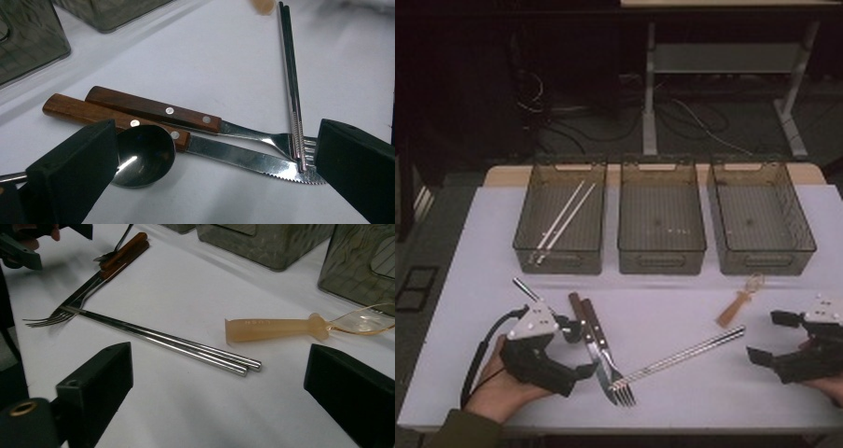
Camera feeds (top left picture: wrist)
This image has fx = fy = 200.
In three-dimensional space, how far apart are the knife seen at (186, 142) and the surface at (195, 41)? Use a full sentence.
A straight line from the knife seen at (186, 142) to the surface at (195, 41) would be 4.9 inches long.
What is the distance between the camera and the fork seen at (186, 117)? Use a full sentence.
The range from the camera to the fork seen at (186, 117) is 5.6 inches.
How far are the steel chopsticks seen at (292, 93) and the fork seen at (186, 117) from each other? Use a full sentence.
The estimated distance from the fork seen at (186, 117) to the steel chopsticks seen at (292, 93) is 4.0 inches.
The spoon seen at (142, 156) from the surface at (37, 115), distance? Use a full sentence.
The 3D distance between the spoon seen at (142, 156) and the surface at (37, 115) comes to 3.3 inches.
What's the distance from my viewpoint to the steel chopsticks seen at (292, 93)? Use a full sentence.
Measured from the camera, the steel chopsticks seen at (292, 93) is 7.1 inches away.
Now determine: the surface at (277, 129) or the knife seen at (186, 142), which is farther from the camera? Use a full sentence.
Between the surface at (277, 129) and the knife seen at (186, 142), the more distant from the lens is the surface at (277, 129).
